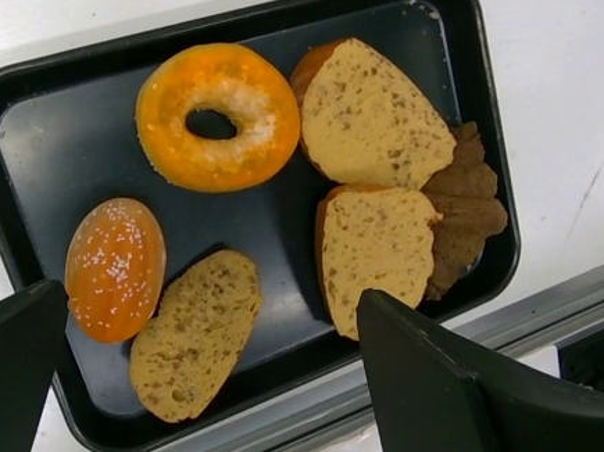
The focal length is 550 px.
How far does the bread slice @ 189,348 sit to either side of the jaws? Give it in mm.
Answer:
19 millimetres left
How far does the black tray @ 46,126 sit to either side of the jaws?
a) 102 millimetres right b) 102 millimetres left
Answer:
b) 102 millimetres left
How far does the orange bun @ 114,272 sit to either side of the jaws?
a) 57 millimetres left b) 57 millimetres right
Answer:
a) 57 millimetres left
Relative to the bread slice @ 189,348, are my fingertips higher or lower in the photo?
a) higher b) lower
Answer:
a) higher
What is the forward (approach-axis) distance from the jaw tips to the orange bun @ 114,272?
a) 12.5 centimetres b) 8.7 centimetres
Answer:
b) 8.7 centimetres
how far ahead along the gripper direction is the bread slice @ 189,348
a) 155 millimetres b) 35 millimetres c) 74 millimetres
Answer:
c) 74 millimetres
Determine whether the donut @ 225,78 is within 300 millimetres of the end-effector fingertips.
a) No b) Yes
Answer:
b) Yes
